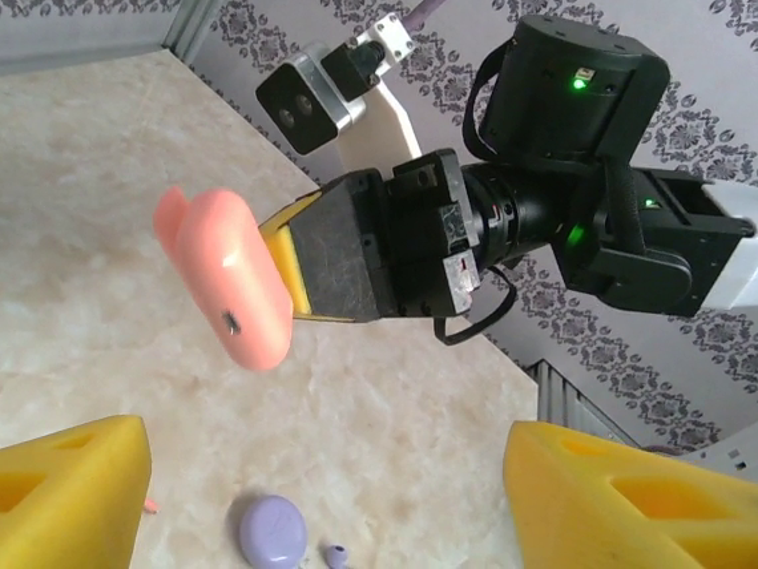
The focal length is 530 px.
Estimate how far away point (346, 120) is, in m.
0.236
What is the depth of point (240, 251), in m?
0.153
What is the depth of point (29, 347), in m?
0.355
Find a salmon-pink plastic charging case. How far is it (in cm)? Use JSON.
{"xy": [209, 237], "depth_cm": 15.1}
